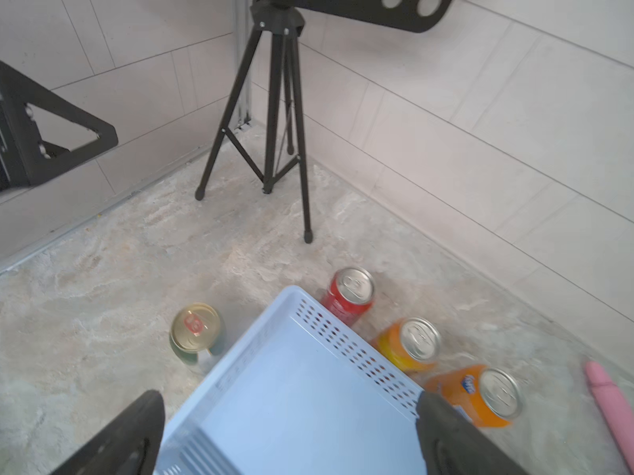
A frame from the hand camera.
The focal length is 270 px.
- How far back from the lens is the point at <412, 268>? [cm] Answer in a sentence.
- From the viewpoint of this photo, the point at <412, 268> is 55.2 centimetres away.
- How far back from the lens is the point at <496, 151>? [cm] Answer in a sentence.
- From the viewpoint of this photo, the point at <496, 151> is 45.5 centimetres away.
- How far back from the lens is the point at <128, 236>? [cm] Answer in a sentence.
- From the viewpoint of this photo, the point at <128, 236> is 46.4 centimetres away.
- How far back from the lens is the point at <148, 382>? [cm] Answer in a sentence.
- From the viewpoint of this photo, the point at <148, 382> is 34.5 centimetres away.
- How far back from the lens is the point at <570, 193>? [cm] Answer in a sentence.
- From the viewpoint of this photo, the point at <570, 193> is 44.0 centimetres away.
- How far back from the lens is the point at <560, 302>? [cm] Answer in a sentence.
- From the viewpoint of this photo, the point at <560, 302> is 53.6 centimetres away.
